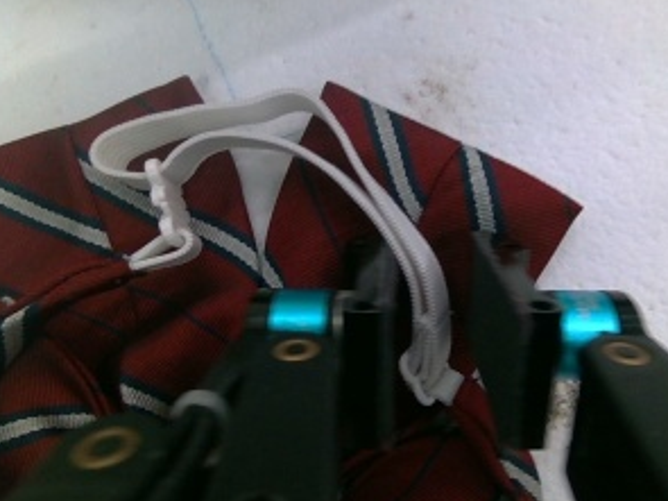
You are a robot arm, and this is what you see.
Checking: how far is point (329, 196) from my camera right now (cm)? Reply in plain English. It's about 9.5 centimeters away.
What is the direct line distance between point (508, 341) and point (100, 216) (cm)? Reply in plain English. Approximately 9.1 centimeters.
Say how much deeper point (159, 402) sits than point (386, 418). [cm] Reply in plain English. Close to 2.2 centimeters.
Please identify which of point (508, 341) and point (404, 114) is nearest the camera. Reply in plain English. That would be point (508, 341).
